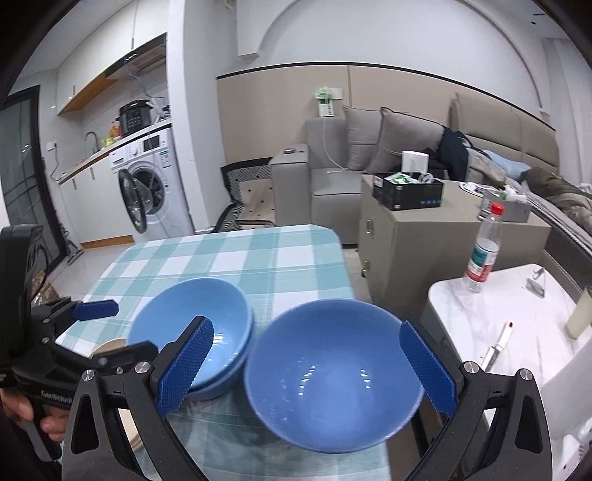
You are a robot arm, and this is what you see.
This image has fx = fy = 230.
Determine whether the point at (268, 70) is positioned farther from the camera than the point at (139, 158). (yes/no)
Answer: Yes
Determine whether the point at (365, 318) is positioned farther from the camera than the point at (230, 200). (yes/no)
Answer: No
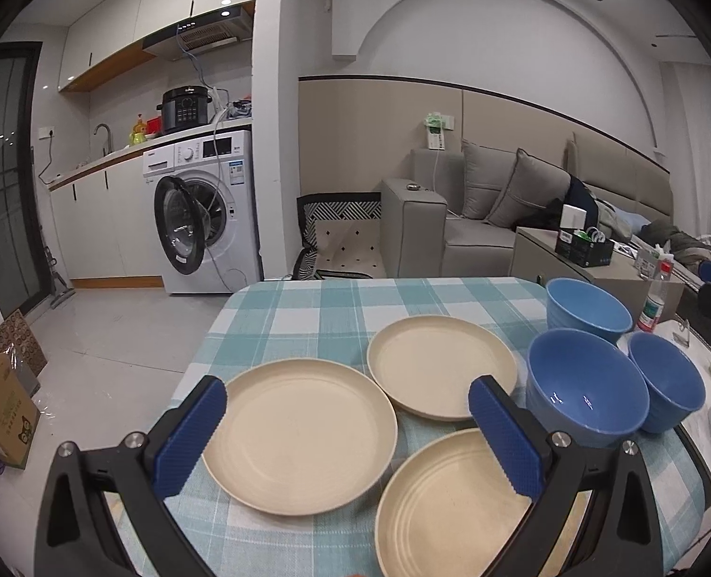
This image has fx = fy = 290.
Determine whether the point at (510, 454) is positioned farther from the camera than the point at (469, 66). (yes/no)
Answer: No
Determine whether the point at (359, 480) is positioned farther from the camera than the point at (269, 69). (yes/no)
Answer: No
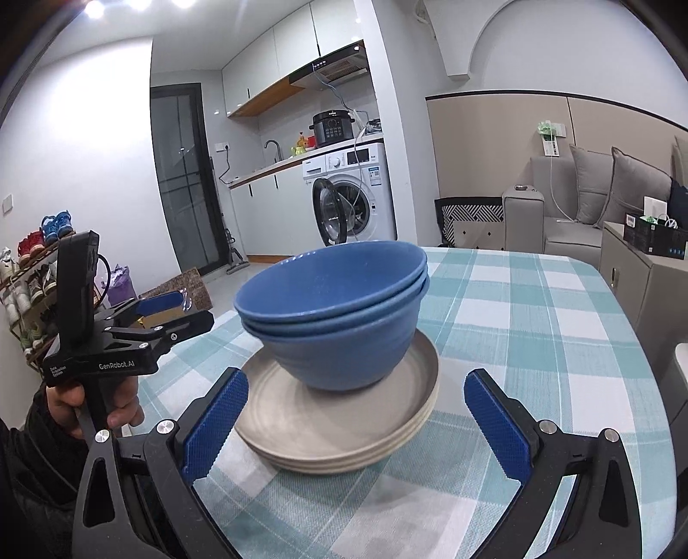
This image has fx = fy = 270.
Determine whether the point at (266, 139) is positioned farther from the camera than the point at (466, 182). (yes/no)
Answer: Yes
Determine whether the point at (492, 110) is positioned farther from the camera than the point at (500, 487). (yes/no)
Answer: Yes
